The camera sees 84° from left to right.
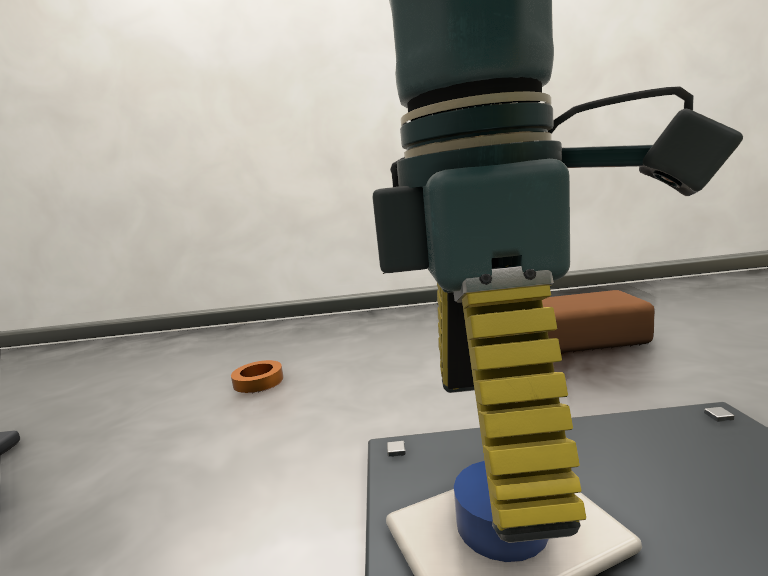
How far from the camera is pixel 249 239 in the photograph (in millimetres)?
2553

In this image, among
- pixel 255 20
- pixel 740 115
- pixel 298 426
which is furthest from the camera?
pixel 740 115

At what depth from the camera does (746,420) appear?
0.924 ft

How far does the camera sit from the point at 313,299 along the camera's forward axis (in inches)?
26.99

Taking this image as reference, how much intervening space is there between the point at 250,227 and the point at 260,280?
0.325 meters

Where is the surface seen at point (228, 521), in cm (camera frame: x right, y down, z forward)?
(-9.3, 13.9, 25.4)

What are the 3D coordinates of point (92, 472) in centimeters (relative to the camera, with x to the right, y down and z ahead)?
(-21.8, 13.8, 31.9)

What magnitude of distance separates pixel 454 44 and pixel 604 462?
0.243 m

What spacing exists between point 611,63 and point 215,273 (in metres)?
2.589

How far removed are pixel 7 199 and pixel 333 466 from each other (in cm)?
312.6

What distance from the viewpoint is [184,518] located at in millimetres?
261

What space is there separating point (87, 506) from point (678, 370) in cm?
47.4

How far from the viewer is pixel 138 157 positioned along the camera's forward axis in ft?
7.997

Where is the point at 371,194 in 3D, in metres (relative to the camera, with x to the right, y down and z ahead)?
(-0.074, -0.552, 2.511)

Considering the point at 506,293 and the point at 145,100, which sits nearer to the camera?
the point at 506,293

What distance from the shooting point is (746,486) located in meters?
0.226

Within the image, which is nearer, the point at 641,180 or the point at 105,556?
the point at 105,556

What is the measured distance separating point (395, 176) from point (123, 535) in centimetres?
26.0

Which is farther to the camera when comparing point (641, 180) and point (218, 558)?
point (641, 180)

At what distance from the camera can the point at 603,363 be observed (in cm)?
40.9

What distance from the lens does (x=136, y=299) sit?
261.8 cm

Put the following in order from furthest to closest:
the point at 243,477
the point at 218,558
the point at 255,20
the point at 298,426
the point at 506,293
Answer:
the point at 255,20, the point at 298,426, the point at 243,477, the point at 218,558, the point at 506,293

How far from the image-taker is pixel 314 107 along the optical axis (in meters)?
2.400
